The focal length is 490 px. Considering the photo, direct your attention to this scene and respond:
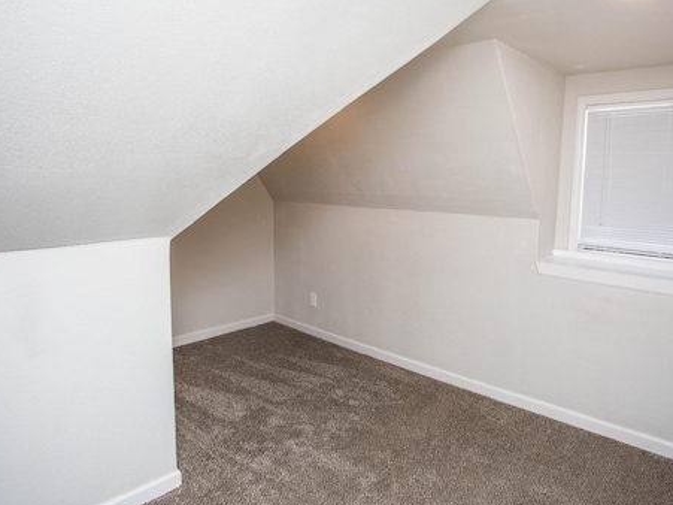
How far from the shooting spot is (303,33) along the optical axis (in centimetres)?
140

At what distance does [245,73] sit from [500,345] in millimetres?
2356

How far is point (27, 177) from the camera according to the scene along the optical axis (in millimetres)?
1462

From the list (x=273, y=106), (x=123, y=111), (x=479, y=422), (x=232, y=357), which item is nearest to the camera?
(x=123, y=111)

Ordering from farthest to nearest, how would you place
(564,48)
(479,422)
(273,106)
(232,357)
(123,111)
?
(232,357), (479,422), (564,48), (273,106), (123,111)

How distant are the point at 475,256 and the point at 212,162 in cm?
192

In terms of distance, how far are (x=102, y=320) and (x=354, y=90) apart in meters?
1.31

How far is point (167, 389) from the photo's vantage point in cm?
224

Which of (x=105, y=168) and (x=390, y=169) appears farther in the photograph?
(x=390, y=169)

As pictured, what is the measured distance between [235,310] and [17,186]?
9.96 ft

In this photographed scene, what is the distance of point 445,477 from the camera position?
2.30 metres

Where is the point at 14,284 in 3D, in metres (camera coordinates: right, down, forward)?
(-1.11, 0.11, 1.78)

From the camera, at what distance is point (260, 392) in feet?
10.6

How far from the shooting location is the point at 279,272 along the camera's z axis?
461 centimetres

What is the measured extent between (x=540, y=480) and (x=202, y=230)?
3002 mm

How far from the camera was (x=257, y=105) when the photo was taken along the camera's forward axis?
5.15 feet

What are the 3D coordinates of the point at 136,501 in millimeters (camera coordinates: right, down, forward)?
(-831, 1037, 2160)

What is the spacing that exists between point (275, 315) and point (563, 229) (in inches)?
107

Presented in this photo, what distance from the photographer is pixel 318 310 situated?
425 centimetres

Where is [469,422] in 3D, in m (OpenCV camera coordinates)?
(0.76, 0.96, 2.81)

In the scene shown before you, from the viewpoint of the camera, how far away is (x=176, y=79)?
4.35 feet

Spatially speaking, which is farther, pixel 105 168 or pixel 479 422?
pixel 479 422

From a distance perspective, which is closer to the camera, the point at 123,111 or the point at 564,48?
the point at 123,111
